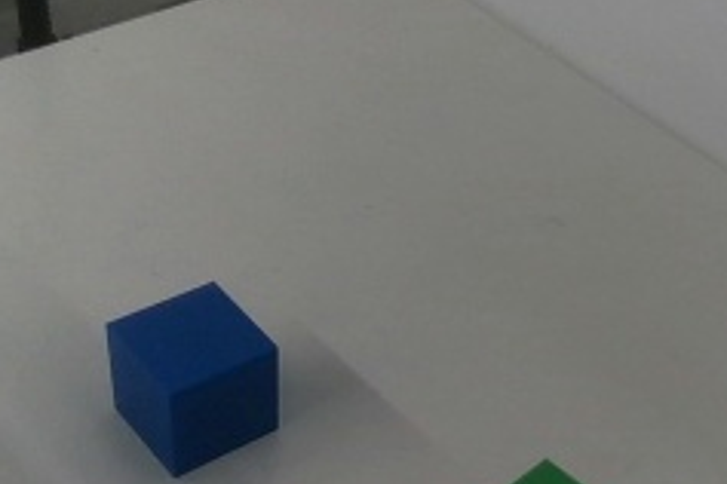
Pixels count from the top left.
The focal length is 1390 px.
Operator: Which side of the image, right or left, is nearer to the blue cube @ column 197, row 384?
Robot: Left.
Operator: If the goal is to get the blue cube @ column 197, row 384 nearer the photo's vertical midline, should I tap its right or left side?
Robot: Left.
